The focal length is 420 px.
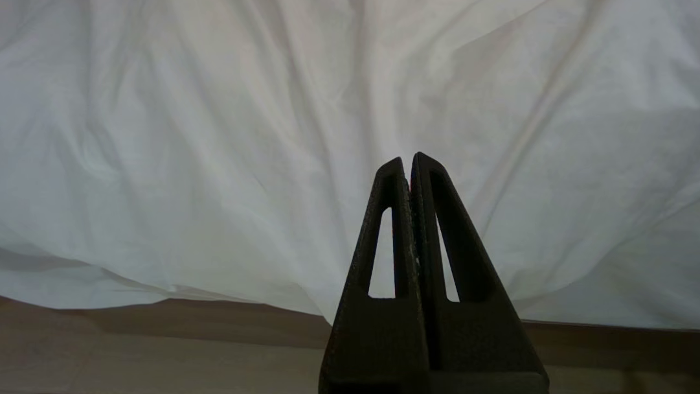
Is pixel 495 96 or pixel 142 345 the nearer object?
pixel 495 96

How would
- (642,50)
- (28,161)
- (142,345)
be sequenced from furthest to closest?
(142,345) → (28,161) → (642,50)

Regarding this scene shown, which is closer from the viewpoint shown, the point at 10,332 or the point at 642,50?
the point at 642,50

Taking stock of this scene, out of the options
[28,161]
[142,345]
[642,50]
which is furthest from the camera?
[142,345]

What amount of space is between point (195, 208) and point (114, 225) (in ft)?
0.258

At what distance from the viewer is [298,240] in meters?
0.336

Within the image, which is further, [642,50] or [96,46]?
[96,46]

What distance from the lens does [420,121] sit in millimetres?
339

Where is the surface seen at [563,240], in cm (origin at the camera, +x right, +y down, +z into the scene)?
(16.6, 3.4, 31.9)

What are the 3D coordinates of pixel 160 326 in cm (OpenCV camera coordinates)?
(-41.2, 28.2, 94.6)

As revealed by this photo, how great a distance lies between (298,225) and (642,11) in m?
0.307

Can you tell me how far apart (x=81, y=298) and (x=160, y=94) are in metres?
0.227

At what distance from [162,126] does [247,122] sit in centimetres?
7.0

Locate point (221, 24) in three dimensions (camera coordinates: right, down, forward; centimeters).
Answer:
(-11.9, -15.9, 39.3)

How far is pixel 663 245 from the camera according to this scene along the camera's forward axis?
15.45 inches

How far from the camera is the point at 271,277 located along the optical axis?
346mm

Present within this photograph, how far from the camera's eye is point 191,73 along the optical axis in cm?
35.8

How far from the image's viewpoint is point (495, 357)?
7.2 cm

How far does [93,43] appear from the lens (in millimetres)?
385

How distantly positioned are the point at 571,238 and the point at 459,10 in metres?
0.236

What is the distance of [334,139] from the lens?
0.343 metres

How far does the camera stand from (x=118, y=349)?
973 millimetres

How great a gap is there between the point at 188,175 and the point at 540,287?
29.7 centimetres
